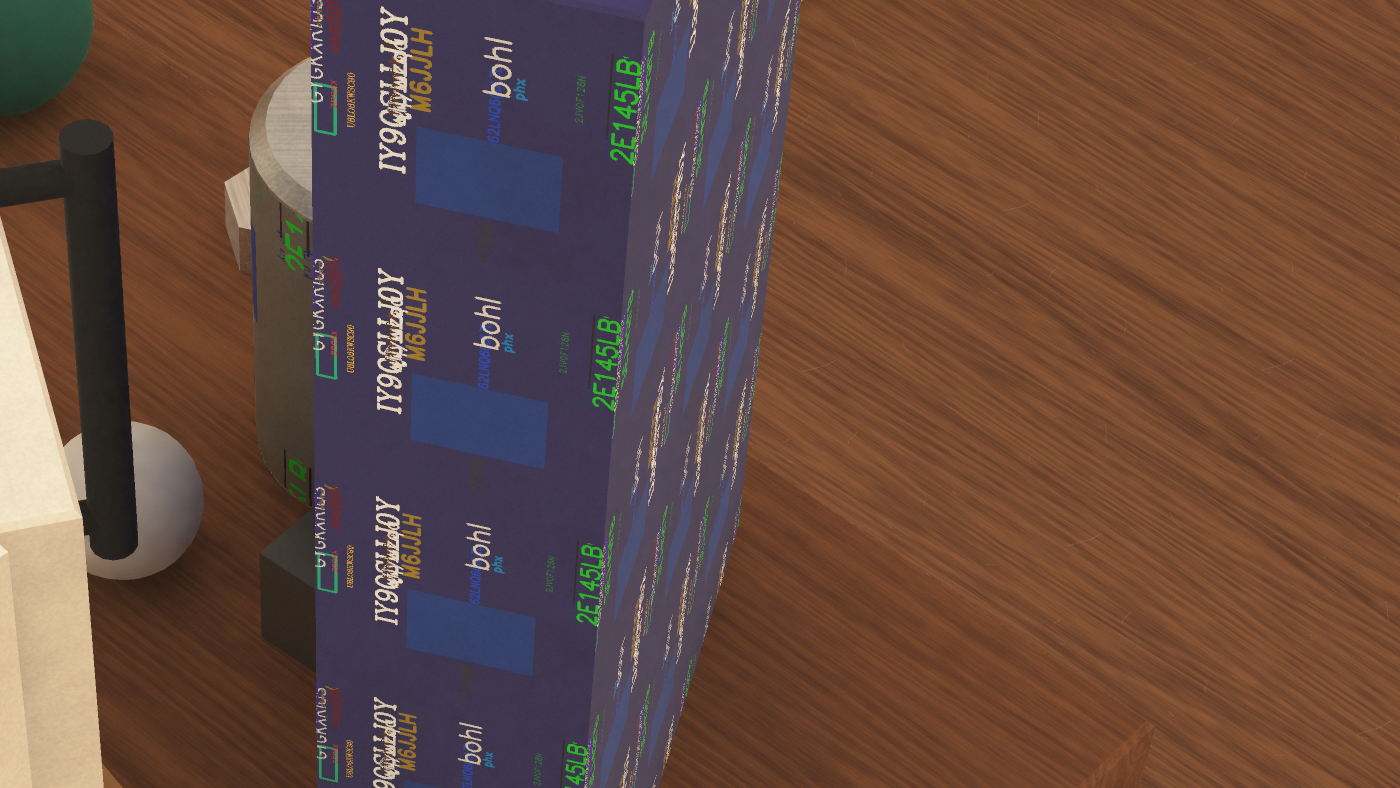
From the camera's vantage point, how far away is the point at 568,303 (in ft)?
2.017

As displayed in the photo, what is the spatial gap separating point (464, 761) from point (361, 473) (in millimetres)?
81

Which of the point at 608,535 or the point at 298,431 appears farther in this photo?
the point at 298,431

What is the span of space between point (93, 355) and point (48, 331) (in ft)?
0.681

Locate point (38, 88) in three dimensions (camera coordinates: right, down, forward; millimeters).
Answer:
(-184, -85, 987)

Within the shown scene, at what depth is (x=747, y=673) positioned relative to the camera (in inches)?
34.93

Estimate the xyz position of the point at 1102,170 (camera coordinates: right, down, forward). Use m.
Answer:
(0.261, -0.145, 2.295)

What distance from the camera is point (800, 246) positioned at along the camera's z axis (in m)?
2.224

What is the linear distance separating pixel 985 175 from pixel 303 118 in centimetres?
145.7

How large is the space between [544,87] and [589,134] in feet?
0.037

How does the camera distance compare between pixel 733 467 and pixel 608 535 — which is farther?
pixel 733 467

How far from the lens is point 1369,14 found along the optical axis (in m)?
2.427

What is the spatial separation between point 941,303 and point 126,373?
1.463 m

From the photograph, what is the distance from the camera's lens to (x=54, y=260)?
97.2cm

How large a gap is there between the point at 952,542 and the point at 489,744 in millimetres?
1365

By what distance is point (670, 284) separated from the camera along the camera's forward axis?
672mm

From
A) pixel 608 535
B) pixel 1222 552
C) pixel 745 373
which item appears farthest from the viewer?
pixel 1222 552

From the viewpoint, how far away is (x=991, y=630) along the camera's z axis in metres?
0.903

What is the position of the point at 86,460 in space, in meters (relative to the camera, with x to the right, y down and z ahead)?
(-0.135, 0.015, 0.777)

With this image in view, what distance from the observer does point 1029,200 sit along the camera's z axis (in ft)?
7.446

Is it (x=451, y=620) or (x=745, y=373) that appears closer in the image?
(x=451, y=620)

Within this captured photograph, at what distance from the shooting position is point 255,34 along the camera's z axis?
2328 mm

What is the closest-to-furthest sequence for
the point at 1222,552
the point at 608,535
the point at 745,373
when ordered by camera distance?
1. the point at 608,535
2. the point at 745,373
3. the point at 1222,552
